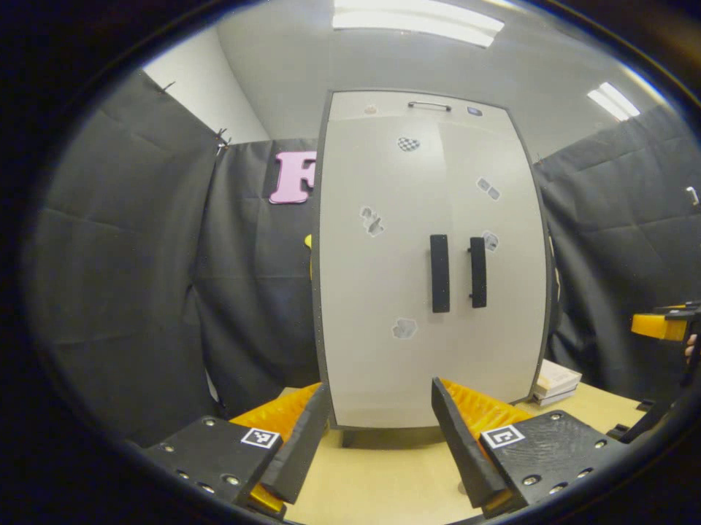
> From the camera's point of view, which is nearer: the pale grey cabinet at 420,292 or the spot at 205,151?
the pale grey cabinet at 420,292
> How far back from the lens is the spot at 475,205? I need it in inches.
17.2 inches
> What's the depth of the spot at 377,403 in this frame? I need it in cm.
42.7 centimetres
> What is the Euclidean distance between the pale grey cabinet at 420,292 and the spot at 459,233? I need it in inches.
6.3 inches
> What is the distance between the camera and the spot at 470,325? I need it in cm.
42.8 centimetres
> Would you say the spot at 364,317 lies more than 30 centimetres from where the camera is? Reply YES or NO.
YES
